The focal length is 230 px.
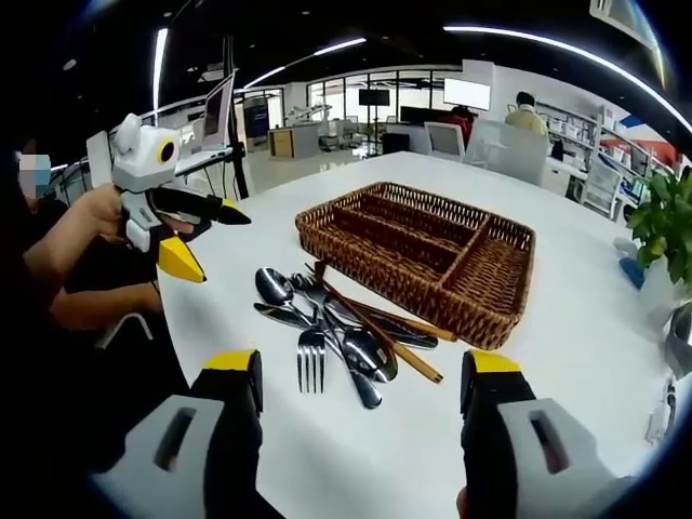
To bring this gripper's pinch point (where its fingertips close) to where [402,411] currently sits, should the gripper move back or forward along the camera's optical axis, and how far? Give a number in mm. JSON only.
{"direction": "forward", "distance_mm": 33}

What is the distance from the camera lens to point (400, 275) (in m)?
0.248

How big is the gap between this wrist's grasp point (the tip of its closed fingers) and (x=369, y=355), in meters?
0.091

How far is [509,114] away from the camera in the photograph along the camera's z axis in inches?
58.78

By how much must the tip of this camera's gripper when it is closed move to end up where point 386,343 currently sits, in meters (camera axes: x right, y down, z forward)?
(0.018, 0.037, 0.091)

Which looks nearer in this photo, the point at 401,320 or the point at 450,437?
the point at 450,437

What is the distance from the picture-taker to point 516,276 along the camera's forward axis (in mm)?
289

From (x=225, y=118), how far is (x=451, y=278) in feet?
2.250

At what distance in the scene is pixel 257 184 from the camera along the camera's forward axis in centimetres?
325.0

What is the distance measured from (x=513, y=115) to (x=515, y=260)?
2051 mm

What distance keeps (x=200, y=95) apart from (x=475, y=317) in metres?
6.972

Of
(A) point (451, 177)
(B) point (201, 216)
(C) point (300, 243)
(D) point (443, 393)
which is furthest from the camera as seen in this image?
(A) point (451, 177)

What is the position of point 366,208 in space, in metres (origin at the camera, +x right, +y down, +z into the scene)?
(0.017, -0.092, 0.469)

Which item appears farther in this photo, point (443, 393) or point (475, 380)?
point (443, 393)

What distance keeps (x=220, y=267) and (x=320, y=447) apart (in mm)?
316

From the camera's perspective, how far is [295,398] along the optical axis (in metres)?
0.172

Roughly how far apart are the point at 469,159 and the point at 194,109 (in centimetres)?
656.1

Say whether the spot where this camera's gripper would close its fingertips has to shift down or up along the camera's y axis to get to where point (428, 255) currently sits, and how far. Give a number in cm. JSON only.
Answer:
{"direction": "up", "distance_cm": 5.1}

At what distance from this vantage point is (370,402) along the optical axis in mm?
169

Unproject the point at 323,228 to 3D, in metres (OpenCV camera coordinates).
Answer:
(-0.063, -0.044, 0.420)

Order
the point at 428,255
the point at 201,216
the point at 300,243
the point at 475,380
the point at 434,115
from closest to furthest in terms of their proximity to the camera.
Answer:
the point at 475,380, the point at 201,216, the point at 428,255, the point at 300,243, the point at 434,115

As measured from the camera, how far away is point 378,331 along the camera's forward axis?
22.9cm

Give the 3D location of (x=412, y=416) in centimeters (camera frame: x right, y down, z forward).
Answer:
(4.7, 14.2, 15.5)

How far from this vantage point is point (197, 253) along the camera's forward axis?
1.234ft

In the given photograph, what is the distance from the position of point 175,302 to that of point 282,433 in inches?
10.34

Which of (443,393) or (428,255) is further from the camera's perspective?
(428,255)

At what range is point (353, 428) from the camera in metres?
0.149
